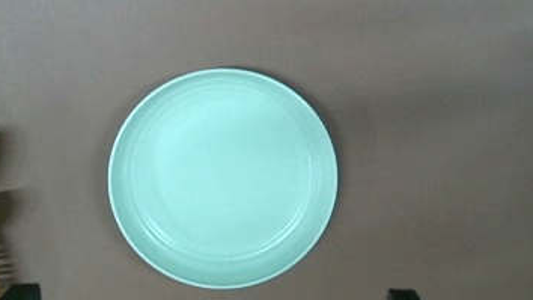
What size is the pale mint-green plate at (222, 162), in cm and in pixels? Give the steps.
Real size: about 20.0 cm
Edges: (109, 178), (336, 178)
Size in pixels = 336 - 109 = 227 px
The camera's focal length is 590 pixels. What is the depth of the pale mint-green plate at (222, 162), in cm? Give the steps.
Depth = focal length * real size / size in pixels = 590 * 20.0 / 227 = 52.0 cm
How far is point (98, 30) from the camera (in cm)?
50.4
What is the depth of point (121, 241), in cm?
53.6
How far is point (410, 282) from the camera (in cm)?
55.7
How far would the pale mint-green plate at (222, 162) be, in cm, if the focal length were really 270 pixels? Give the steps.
Depth = focal length * real size / size in pixels = 270 * 20.0 / 227 = 23.8 cm
